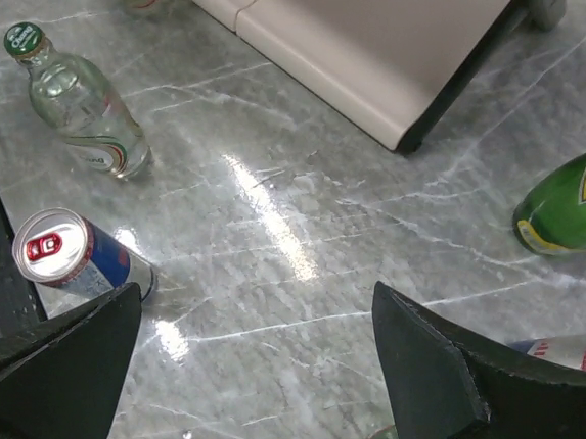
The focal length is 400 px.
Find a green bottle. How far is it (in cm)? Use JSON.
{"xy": [550, 220], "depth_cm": 32.0}
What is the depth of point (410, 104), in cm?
39.2
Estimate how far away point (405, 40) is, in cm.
41.6
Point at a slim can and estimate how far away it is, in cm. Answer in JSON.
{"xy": [63, 252], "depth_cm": 26.1}
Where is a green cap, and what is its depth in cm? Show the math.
Position in the image: (23, 40)
Edge pixels: (4, 40), (42, 40)
Size in the image = 42 - 4 = 38 px
Real size ≈ 2.5 cm
Depth = focal length × real size / size in the image = 400 × 2.5 / 38 = 26.3 cm
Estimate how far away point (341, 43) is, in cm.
42.1
